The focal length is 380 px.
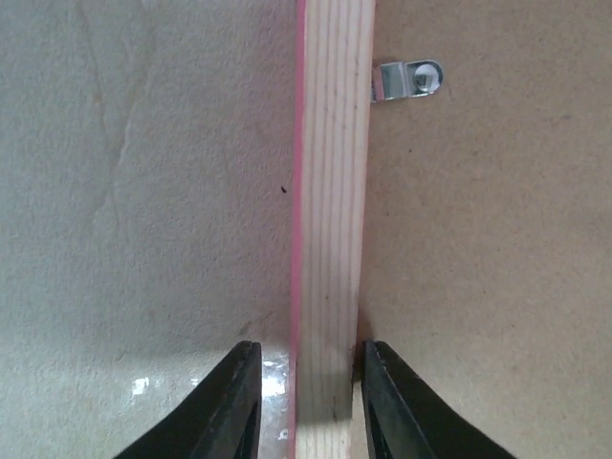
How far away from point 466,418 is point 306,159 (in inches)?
3.61

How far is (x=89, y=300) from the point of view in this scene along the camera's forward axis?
0.098m

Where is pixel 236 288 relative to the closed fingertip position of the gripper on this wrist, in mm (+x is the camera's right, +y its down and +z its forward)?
(-20, -18, 6)

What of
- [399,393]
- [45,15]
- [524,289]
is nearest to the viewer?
[399,393]

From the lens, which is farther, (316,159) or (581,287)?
(581,287)

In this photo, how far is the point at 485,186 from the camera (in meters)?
0.100

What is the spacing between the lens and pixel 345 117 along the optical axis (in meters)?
0.084

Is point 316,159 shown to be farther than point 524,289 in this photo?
No

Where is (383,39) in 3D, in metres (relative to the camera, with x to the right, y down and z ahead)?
(0.019, -0.048, 0.093)

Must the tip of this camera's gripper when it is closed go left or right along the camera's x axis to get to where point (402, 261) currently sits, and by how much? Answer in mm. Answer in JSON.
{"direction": "right", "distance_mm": 24}

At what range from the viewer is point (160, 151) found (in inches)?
3.66

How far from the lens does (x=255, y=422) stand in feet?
0.287

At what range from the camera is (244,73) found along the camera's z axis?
0.092m

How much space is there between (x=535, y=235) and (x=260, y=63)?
0.289 feet

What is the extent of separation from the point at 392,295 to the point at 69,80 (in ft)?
0.317

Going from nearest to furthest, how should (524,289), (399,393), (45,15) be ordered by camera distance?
(399,393) → (45,15) → (524,289)

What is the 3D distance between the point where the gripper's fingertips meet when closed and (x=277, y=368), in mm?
17

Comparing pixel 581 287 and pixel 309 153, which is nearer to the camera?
pixel 309 153

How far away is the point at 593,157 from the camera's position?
103mm

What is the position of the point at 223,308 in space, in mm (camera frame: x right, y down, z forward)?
(-23, 21, 102)

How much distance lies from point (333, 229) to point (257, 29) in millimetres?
52

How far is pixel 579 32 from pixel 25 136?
0.141m

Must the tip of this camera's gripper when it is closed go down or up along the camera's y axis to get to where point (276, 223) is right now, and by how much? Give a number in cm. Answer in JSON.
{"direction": "up", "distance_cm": 3.6}

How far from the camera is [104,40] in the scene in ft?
0.285

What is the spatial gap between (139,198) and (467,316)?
0.309 ft

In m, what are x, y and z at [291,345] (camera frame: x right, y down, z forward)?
(-0.004, 0.032, 0.103)

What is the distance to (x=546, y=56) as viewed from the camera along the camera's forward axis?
96 millimetres
